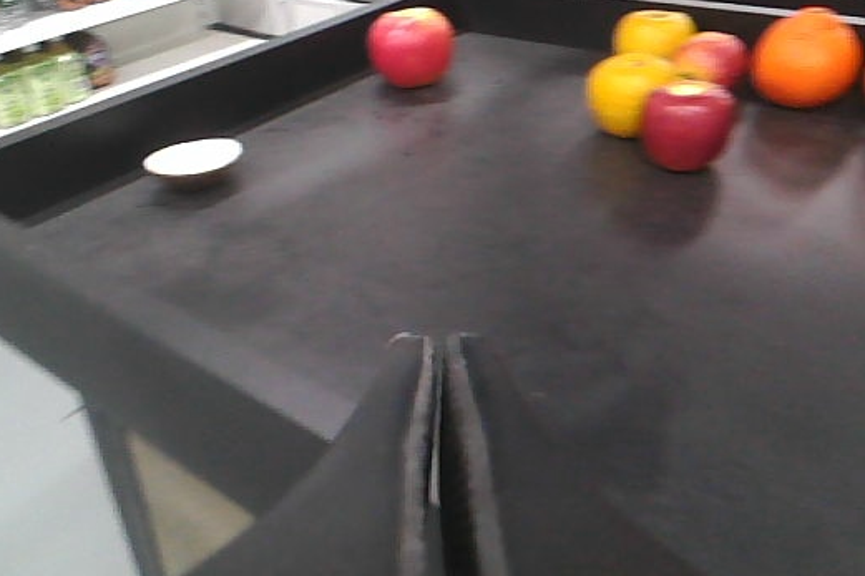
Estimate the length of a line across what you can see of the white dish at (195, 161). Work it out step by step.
Actual size ≈ 8.5 cm
Endpoints: (143, 161), (234, 161)
Size in pixels = 234 - 143 = 91 px
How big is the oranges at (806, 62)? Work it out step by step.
Actual size ≈ 9.6 cm
Endpoints: (806, 9), (806, 107)
Size in pixels = 107 - 9 = 98 px
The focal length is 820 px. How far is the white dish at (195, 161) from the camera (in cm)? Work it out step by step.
Depth = focal length * actual size / size in pixels = 820 * 8.5 / 91 = 76.6 cm
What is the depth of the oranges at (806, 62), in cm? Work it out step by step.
Depth = focal length * actual size / size in pixels = 820 * 9.6 / 98 = 80.3 cm
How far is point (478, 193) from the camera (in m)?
0.713
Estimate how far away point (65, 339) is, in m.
0.533
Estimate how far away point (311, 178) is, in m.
0.739
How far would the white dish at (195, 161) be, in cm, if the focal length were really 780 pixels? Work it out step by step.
Depth = focal length * actual size / size in pixels = 780 * 8.5 / 91 = 72.9 cm
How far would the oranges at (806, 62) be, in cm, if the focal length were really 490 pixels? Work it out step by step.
Depth = focal length * actual size / size in pixels = 490 * 9.6 / 98 = 48.0 cm
